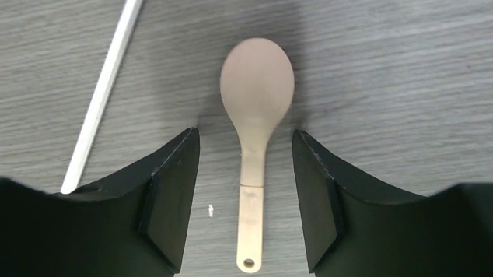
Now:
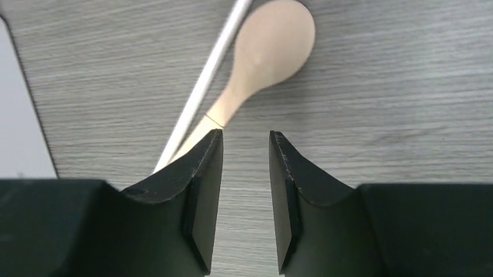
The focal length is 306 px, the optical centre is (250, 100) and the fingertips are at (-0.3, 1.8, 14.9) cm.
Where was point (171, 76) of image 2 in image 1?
[73, 64]
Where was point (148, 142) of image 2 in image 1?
[54, 145]
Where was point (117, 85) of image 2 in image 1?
[8, 81]
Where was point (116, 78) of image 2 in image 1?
[6, 71]
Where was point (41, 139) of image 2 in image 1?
out of view
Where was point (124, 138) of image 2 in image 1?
[26, 143]
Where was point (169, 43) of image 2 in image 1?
[66, 25]
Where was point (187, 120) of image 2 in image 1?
[95, 115]
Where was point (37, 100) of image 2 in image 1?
out of view
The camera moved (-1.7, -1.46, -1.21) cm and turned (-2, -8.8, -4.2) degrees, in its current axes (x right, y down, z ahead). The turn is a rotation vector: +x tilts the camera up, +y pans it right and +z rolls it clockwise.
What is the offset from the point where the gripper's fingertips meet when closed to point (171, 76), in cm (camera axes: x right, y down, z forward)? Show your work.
Match in image 1: (73, 64)
Lens distortion: small
With the camera's turn undone = (73, 64) rotated by (2, 8.8, 4.2) degrees = (133, 46)
Disparity in x = 133 - 171 = -38 px
Pixels from centre = 133 - 250 = -117 px
Depth = (focal length × move right - pixels from centre × move ahead) / disparity = (306 × (-1.7) - (-117) × (-1.21)) / (-38) = (-520.2 - 141.57) / (-38) = -661.77 / (-38) = 17.4 cm
Right of the camera = (x - centre x) × depth / focal length = (171 - 250) × 17.4 / 306 = -4.5 cm
Down from the camera = (y - centre y) × depth / focal length = (76 - 100) × 17.4 / 306 = -1.4 cm
From the fingertips = (right, down, depth) - fingertips = (-4.5, -1.4, 17.4) - (-0.3, 1.8, 14.9) = (-4.2, -3.2, 2.5) cm
Between the fingers? no
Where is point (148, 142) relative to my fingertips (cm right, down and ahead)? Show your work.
Match in image 1: (54, 145)
Lens distortion: small
With the camera's turn undone = (54, 145) rotated by (2, 8.8, 4.2) degrees = (113, 119)
Disparity in x = 113 - 148 = -35 px
Pixels from centre = 113 - 250 = -137 px
Depth = (focal length × move right - pixels from centre × move ahead) / disparity = (306 × (-1.7) - (-137) × (-1.21)) / (-35) = (-520.2 - 165.77) / (-35) = -685.97 / (-35) = 19.6 cm
Right of the camera = (x - centre x) × depth / focal length = (148 - 250) × 19.6 / 306 = -6.5 cm
Down from the camera = (y - centre y) × depth / focal length = (142 - 100) × 19.6 / 306 = 2.7 cm
From the fingertips = (right, down, depth) - fingertips = (-6.5, 2.7, 19.6) - (-0.3, 1.8, 14.9) = (-6.2, 0.9, 4.7) cm
Between the fingers? no
